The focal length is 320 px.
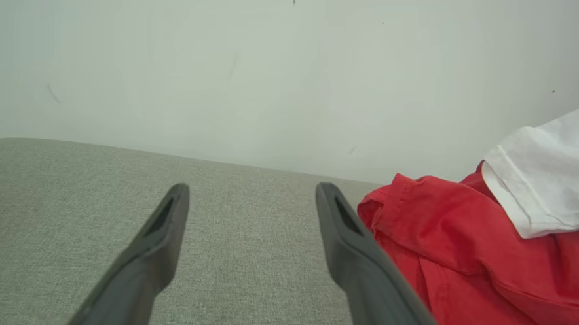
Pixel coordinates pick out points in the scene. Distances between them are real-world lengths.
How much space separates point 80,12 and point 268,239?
1.518 feet

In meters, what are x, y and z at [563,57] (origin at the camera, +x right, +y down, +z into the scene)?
(0.501, -0.194, 0.636)

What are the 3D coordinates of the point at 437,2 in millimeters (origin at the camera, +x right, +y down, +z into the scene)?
(241, -265, 555)

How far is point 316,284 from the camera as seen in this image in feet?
0.837

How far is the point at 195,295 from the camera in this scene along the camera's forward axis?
0.216 meters

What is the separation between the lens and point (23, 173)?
11.79 inches

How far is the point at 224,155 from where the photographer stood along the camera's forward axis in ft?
1.941

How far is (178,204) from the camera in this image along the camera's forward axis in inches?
3.64

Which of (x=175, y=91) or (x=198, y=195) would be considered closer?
(x=198, y=195)

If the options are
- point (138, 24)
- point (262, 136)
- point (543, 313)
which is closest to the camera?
point (543, 313)

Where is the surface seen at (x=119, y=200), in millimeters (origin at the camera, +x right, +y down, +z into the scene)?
(-164, 37, 290)

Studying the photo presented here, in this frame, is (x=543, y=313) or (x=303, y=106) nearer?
(x=543, y=313)

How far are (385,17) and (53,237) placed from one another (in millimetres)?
555

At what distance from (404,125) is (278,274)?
1.535 ft

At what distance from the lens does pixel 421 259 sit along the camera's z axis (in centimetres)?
26.9

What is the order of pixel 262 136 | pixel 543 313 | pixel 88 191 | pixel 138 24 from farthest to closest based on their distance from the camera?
pixel 262 136 > pixel 138 24 > pixel 88 191 > pixel 543 313

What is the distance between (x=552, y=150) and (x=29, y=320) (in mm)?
393

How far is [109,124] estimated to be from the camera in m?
0.530

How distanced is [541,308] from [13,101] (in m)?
0.715

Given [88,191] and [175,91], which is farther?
[175,91]

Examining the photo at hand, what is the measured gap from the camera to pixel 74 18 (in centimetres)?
45.6

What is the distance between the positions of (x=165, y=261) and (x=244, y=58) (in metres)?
0.495

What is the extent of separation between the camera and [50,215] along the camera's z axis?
25.0 cm
